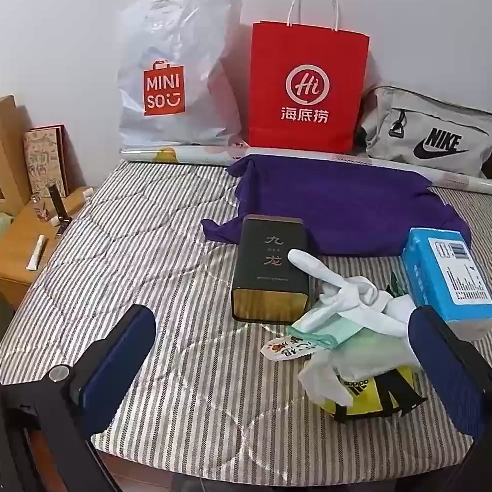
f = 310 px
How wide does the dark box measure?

around 72 millimetres

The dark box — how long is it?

around 129 millimetres

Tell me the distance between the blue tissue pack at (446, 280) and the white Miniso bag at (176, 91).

around 533 millimetres

